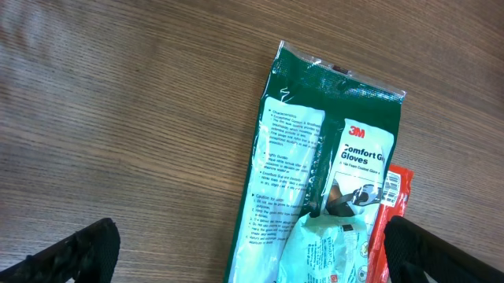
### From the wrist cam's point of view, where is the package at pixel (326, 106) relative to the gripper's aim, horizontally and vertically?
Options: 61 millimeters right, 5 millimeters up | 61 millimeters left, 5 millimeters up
61 millimeters right, 5 millimeters up

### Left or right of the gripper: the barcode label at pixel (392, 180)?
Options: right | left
right

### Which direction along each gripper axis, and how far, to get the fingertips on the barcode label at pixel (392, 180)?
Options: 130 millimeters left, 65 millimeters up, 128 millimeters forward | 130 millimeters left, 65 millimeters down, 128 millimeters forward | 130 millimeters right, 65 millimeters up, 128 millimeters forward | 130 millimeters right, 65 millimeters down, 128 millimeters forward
130 millimeters right, 65 millimeters down, 128 millimeters forward

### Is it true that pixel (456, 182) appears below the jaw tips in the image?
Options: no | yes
no

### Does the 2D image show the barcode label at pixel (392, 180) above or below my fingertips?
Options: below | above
above

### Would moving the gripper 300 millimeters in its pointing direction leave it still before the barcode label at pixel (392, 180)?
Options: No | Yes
No

